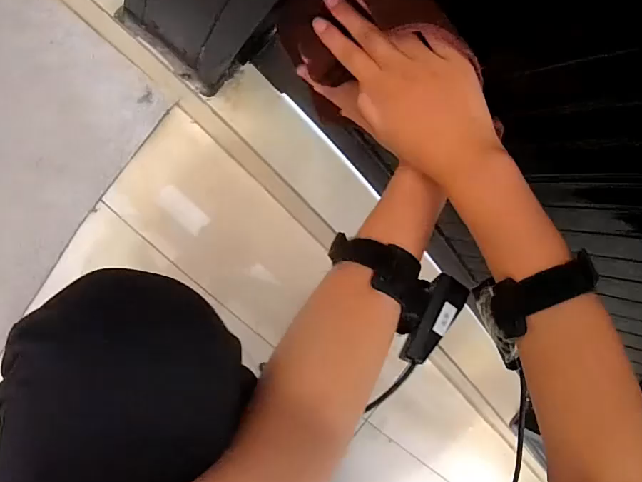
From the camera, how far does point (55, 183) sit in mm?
447

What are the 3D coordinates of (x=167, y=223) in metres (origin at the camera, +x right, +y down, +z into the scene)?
(-0.185, -0.024, 0.508)

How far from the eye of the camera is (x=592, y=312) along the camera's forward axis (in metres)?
0.211

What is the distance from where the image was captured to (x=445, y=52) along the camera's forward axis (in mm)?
265

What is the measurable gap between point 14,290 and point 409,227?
444 mm

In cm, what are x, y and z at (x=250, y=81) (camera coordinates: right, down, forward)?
(-7.6, -18.1, 46.7)

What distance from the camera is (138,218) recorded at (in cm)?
49.1

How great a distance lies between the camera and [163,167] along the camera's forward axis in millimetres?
506

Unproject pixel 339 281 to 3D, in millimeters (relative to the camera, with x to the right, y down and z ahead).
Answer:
(12, 26, 284)

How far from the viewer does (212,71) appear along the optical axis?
0.435 m

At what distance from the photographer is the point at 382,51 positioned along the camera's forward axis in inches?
11.01

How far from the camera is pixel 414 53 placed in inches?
10.66

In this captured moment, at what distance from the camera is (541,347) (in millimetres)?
222
